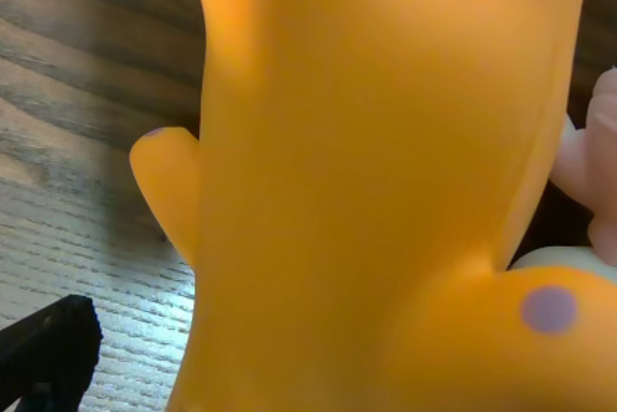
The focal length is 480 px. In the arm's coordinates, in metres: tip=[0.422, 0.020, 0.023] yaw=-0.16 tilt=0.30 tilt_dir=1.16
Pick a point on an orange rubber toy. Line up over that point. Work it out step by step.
Orange rubber toy: at (447, 22)
Going straight down, the gripper lands at: (302, 257)
Error right in the picture ≈ 0.017 m
Error up in the picture ≈ 0.056 m
Picture right, in the arm's axes = (cos(yaw), sin(yaw)) = (cos(-0.16), sin(-0.16)) = (0.987, -0.159)
Picture up, in the arm's axes = (-sin(yaw), cos(yaw)) = (0.159, 0.987)
Move = error right · picture right + error up · picture up = 0.017 · (0.987, -0.159) + 0.056 · (0.159, 0.987) = (0.026, 0.053) m
Goal = tip + move = (0.422, 0.020) + (0.026, 0.053) = (0.448, 0.073) m
Distance to move = √(0.026² + 0.053²) = 0.059 m
Lined up to begin with (within 0.02 m)? 0.059 ≥ 0.02, so no
